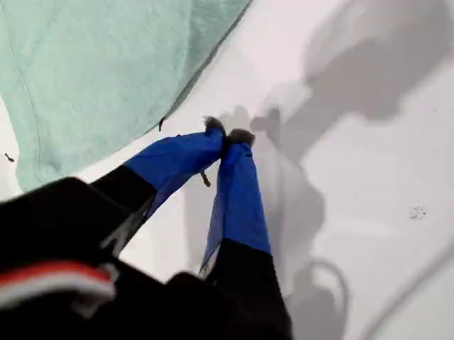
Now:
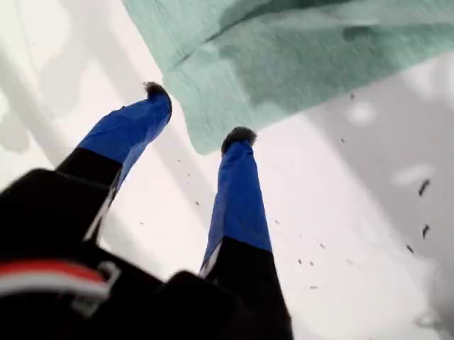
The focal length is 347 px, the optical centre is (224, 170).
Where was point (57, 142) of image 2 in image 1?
out of view
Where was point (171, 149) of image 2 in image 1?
out of view
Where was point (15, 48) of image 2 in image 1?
out of view
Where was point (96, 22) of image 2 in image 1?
out of view
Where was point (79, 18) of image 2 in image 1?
out of view
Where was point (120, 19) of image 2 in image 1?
out of view
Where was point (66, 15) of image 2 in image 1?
out of view
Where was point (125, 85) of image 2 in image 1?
out of view
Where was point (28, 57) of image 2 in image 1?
out of view
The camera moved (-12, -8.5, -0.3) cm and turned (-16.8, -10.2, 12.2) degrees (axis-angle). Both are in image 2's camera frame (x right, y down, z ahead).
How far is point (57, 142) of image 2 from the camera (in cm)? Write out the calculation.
Match in image 1: out of view, so can't triangulate
Depth ≈ 42.2 cm
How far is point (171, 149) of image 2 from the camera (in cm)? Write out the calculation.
Match in image 1: out of view, so can't triangulate
Depth ≈ 31.7 cm
